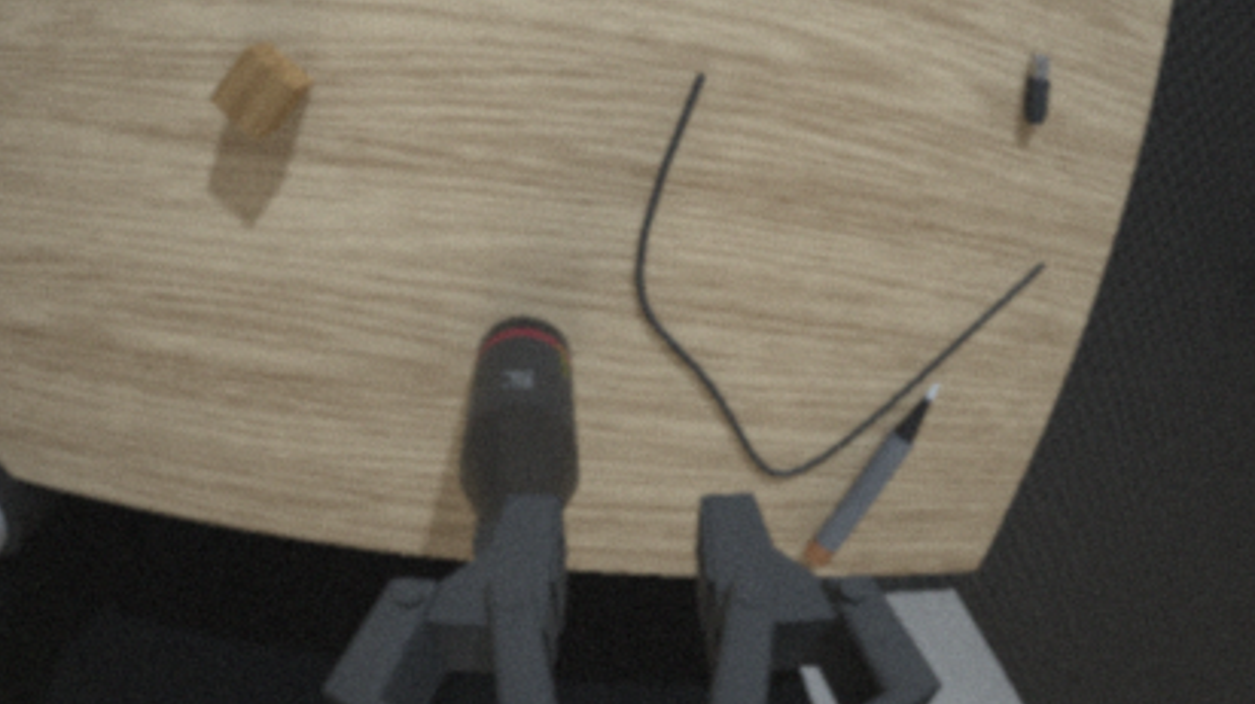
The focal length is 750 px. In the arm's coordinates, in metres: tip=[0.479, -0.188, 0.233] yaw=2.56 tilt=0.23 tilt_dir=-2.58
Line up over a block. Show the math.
Block: at (260, 89)
Going straight down, the gripper lands at: (577, 183)
Gap right in the picture ≈ -0.133 m
Gap up in the picture ≈ 0.056 m
Picture right, in the arm's axes = (cos(yaw), sin(yaw)) = (cos(2.56), sin(2.56)) = (-0.836, 0.549)
Picture up, in the arm's axes = (-sin(yaw), cos(yaw)) = (-0.549, -0.836)
Move = gap right × picture right + gap up × picture up = -0.133 × (-0.836, 0.549) + 0.056 × (-0.549, -0.836) = (0.080, -0.120) m
Goal = tip + move = (0.479, -0.188) + (0.080, -0.120) = (0.559, -0.308) m
Distance to move = √(0.080² + (-0.120)²) = 0.144 m
Lined up already (within 0.02 m)? 0.144 ≥ 0.02, so no
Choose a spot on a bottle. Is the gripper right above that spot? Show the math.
Bottle: at (519, 422)
Going straight down, the gripper lands at: (577, 183)
Gap right in the picture ≈ -0.028 m
Gap up in the picture ≈ -0.065 m
Picture right, in the arm's axes = (cos(yaw), sin(yaw)) = (cos(2.56), sin(2.56)) = (-0.836, 0.549)
Picture up, in the arm's axes = (-sin(yaw), cos(yaw)) = (-0.549, -0.836)
Move = gap right × picture right + gap up × picture up = -0.028 × (-0.836, 0.549) + (-0.065) × (-0.549, -0.836) = (0.059, 0.039) m
Goal = tip + move = (0.479, -0.188) + (0.059, 0.039) = (0.538, -0.149) m
Distance to move = √(0.059² + 0.039²) = 0.071 m
Lined up (within 0.02 m)? 0.071 ≥ 0.02, so no
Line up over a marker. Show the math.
Marker: at (869, 486)
Going straight down, the gripper lands at: (577, 183)
Gap right in the picture ≈ 0.159 m
Gap up in the picture ≈ -0.175 m
Picture right, in the arm's axes = (cos(yaw), sin(yaw)) = (cos(2.56), sin(2.56)) = (-0.836, 0.549)
Picture up, in the arm's axes = (-sin(yaw), cos(yaw)) = (-0.549, -0.836)
Move = gap right × picture right + gap up × picture up = 0.159 × (-0.836, 0.549) + (-0.175) × (-0.549, -0.836) = (-0.037, 0.234) m
Goal = tip + move = (0.479, -0.188) + (-0.037, 0.234) = (0.442, 0.046) m
Distance to move = √((-0.037)² + 0.234²) = 0.237 m
Lined up already (within 0.02 m)? 0.237 ≥ 0.02, so no
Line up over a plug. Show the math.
Plug: at (1037, 92)
Going straight down, the gripper lands at: (577, 183)
Gap right in the picture ≈ 0.231 m
Gap up in the picture ≈ 0.047 m
Picture right, in the arm's axes = (cos(yaw), sin(yaw)) = (cos(2.56), sin(2.56)) = (-0.836, 0.549)
Picture up, in the arm's axes = (-sin(yaw), cos(yaw)) = (-0.549, -0.836)
Move = gap right × picture right + gap up × picture up = 0.231 × (-0.836, 0.549) + 0.047 × (-0.549, -0.836) = (-0.219, 0.088) m
Goal = tip + move = (0.479, -0.188) + (-0.219, 0.088) = (0.260, -0.100) m
Distance to move = √((-0.219)² + 0.088²) = 0.236 m
Lined up already (within 0.02 m)? 0.236 ≥ 0.02, so no
